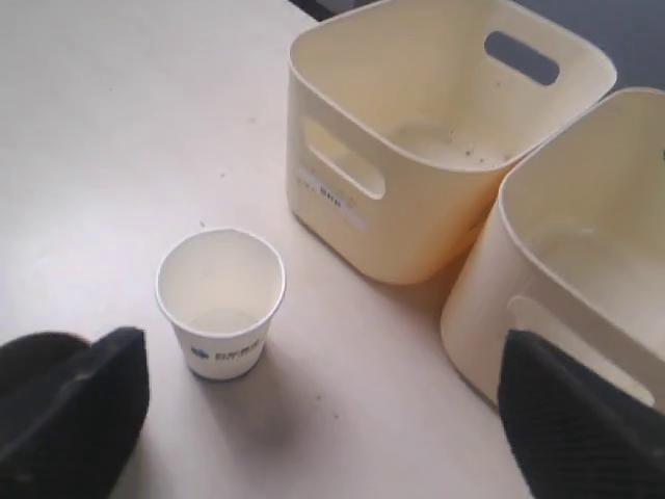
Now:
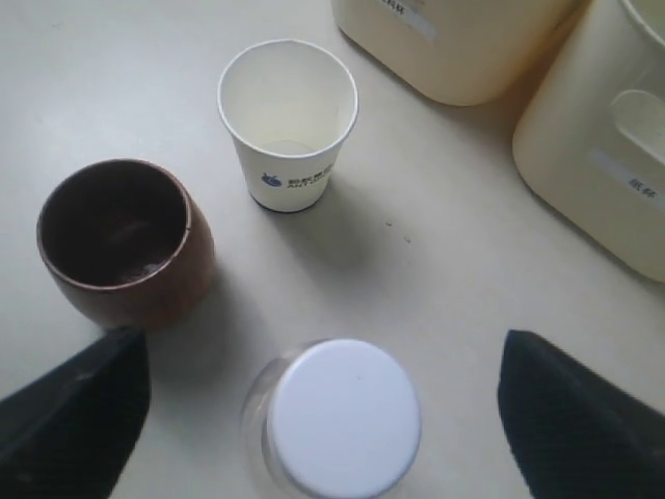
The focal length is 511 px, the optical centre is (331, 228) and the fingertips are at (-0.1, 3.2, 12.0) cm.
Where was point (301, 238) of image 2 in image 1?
[229, 409]
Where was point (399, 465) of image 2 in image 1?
out of view
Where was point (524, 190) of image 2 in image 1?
[450, 368]
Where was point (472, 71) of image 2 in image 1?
[399, 258]
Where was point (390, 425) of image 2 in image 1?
out of view
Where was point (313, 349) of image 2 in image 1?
out of view
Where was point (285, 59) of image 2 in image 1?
[222, 247]
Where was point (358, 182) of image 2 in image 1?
[293, 351]
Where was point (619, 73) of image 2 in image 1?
[509, 281]
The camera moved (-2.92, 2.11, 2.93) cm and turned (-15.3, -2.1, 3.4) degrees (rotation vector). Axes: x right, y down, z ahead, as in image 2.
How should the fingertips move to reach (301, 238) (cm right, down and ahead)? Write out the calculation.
Match in image 1: (229, 409)
Lens distortion: small
Corrected for the turn = (229, 409) rotated by (15.3, 2.1, -3.4) degrees = (260, 270)
Parallax in x = 260 - 301 = -41 px
Pixels from centre = 260 - 331 = -71 px
Depth = (focal length * move right - pixels from centre * move ahead) / parallax = (511 * (-2.92) - (-71) * 2.93) / (-41) = (-1492.12 - (-208.03)) / (-41) = -1284.09 / (-41) = 31.3 cm
Right of the camera = (x - centre x) * depth / focal length = (301 - 331) * 31.3 / 511 = -1.8 cm
Down from the camera = (y - centre y) * depth / focal length = (238 - 228) * 31.3 / 511 = 0.6 cm
Offset = (right, down, depth) - fingertips = (-1.8, 0.6, 31.3) - (-0.1, 3.2, 12.0) = (-1.7, -2.6, 19.3) cm
Between the fingers? no
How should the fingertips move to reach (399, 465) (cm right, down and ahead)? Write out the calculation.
Match in image 1: out of view, so can't triangulate
Estimated depth ≈ 12.6 cm
Right of the camera = (x - centre x) * depth / focal length = (399 - 331) * 12.6 / 511 = 1.7 cm
Down from the camera = (y - centre y) * depth / focal length = (465 - 228) * 12.6 / 511 = 5.8 cm
Offset = (right, down, depth) - fingertips = (1.7, 5.8, 12.6) - (-0.1, 3.2, 12.0) = (1.8, 2.6, 0.6) cm
Between the fingers? no
